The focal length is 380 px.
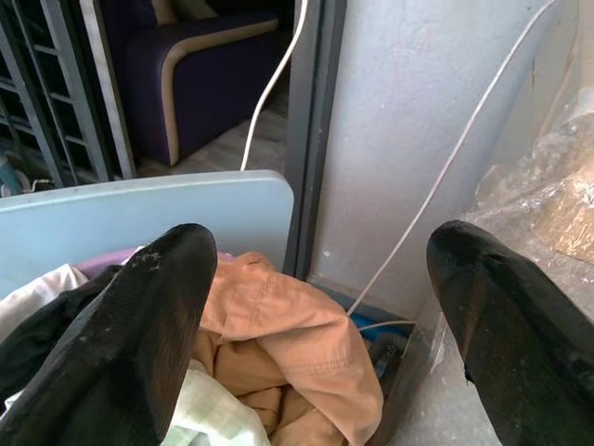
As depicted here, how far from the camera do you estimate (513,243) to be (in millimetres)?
220

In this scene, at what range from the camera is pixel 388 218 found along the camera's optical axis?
2.979 ft

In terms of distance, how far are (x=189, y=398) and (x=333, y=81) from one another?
697 millimetres

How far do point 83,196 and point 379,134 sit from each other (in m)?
0.589

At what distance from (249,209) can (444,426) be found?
12.66 inches

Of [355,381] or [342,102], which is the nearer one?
[355,381]

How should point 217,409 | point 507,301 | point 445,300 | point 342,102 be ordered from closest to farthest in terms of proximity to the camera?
1. point 507,301
2. point 445,300
3. point 217,409
4. point 342,102

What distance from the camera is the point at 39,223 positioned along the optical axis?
1.399 ft

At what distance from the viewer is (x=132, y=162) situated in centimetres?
139.3

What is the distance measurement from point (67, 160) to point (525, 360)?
58.37 inches

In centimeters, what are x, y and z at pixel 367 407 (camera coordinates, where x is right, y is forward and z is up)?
(5.4, 30.7, -15.1)

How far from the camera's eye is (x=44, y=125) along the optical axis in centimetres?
117.6

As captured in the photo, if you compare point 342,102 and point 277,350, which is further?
point 342,102

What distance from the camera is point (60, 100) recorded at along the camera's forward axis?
114.8 centimetres

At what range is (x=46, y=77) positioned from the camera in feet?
3.659

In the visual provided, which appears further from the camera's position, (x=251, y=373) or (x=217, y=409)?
(x=251, y=373)

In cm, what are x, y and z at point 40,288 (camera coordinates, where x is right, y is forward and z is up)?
(-27.6, 39.9, -7.0)

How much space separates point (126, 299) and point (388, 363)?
985 mm

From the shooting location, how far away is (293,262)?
3.448 feet

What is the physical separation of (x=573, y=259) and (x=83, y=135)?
1.338 meters

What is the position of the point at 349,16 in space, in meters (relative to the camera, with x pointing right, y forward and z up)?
(0.094, 0.722, 0.395)

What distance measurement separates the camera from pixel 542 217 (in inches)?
8.12

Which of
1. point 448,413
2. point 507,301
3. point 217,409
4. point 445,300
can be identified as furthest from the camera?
point 448,413
